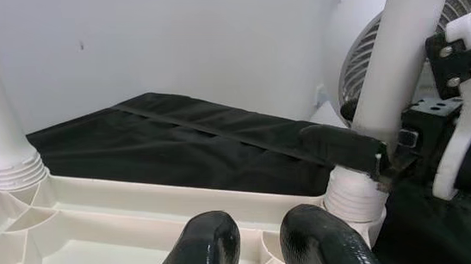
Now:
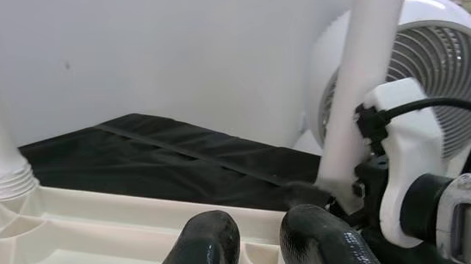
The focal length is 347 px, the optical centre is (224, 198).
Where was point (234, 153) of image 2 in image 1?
[254, 128]
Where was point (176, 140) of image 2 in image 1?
[194, 117]
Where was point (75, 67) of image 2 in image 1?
[88, 47]
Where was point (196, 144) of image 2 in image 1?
[214, 121]
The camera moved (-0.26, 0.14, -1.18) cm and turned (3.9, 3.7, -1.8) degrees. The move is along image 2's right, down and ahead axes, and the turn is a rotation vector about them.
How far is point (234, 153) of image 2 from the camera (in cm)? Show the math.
Same point in image 1: (254, 128)
Lens distortion: small
With the camera's turn undone = (254, 128) rotated by (-3.9, -3.7, 1.8) degrees = (233, 153)
Disparity in x = 233 - 234 = -1 px, too small to triangulate
Depth: about 53.4 cm
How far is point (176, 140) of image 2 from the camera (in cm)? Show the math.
Same point in image 1: (194, 117)
Lens distortion: small
With the camera's turn undone = (194, 117) rotated by (-3.9, -3.7, 1.8) degrees = (174, 140)
Disparity in x = 174 - 176 = -2 px, too small to triangulate
Depth: about 58.4 cm
